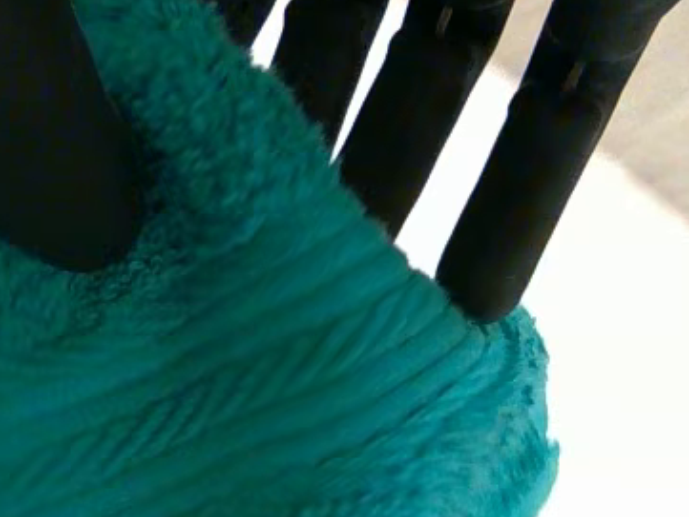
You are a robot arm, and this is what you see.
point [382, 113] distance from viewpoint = 150 millimetres
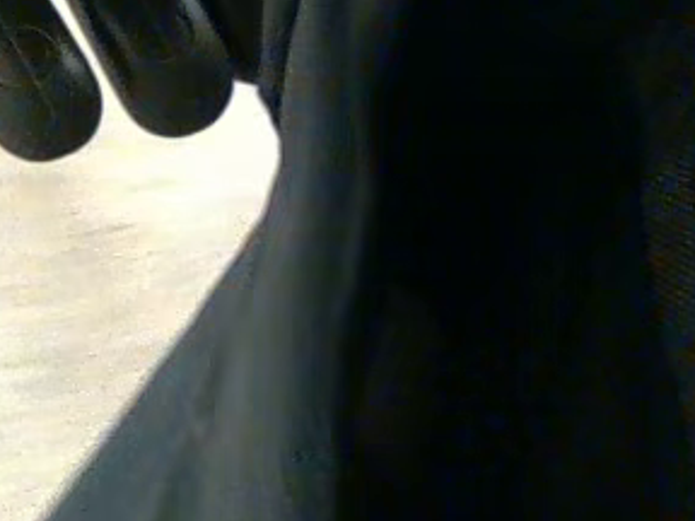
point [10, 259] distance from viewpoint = 552 millimetres
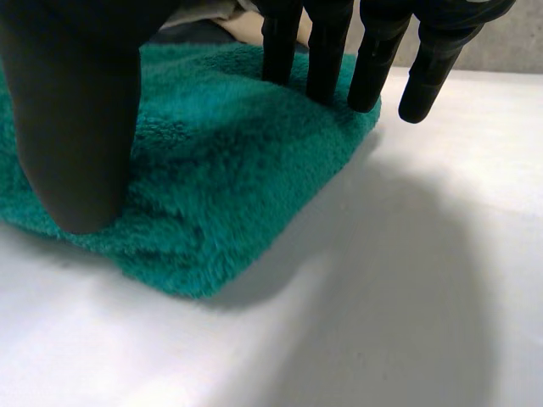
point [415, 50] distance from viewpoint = 623 millimetres
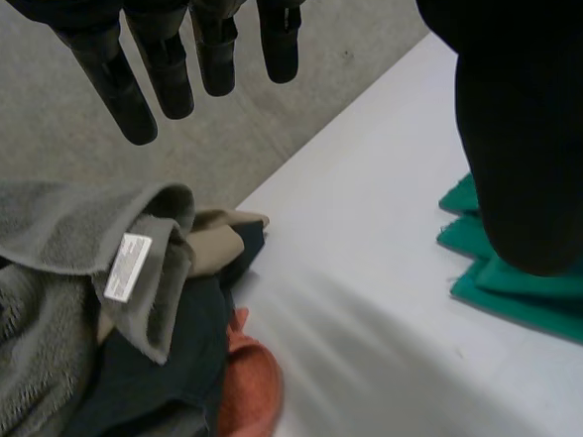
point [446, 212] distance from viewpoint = 318 millimetres
